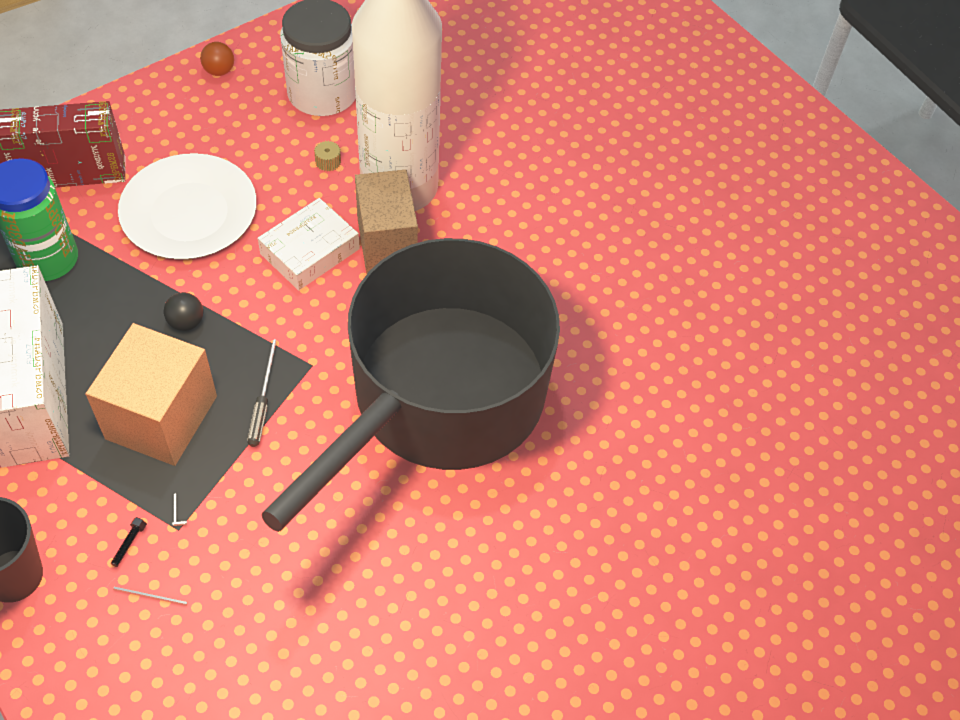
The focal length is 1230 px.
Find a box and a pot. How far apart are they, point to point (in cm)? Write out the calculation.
Box: at (152, 394), depth ≈ 113.1 cm
Pot: at (443, 357), depth ≈ 126.8 cm
Gap across the image ≈ 26.6 cm
Depth gap = 126.8 − 113.1 = 13.7 cm
Straight-line distance = √(gap across the image² + depth gap²) = √(26.6² + 13.7²) = 29.9 cm
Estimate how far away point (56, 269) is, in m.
1.285
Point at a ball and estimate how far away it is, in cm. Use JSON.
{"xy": [217, 58], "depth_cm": 144.4}
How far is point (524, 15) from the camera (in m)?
1.557
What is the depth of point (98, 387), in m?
1.132
